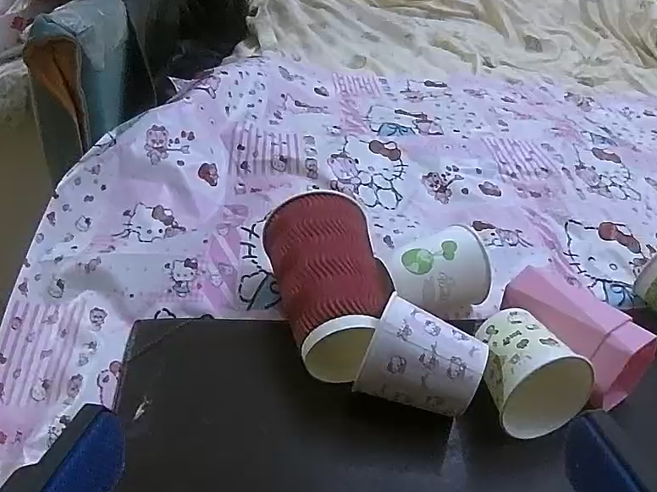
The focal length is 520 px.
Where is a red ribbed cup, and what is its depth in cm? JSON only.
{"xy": [318, 248], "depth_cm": 36.3}
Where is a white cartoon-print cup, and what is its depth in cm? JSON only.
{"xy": [539, 382], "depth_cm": 30.0}
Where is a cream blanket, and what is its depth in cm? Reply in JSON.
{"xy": [562, 15], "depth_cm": 133.8}
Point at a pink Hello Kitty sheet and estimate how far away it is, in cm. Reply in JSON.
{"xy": [576, 179], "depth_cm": 62.4}
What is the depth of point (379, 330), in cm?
30.9
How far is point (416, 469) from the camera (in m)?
0.300
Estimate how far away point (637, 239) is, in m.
0.525
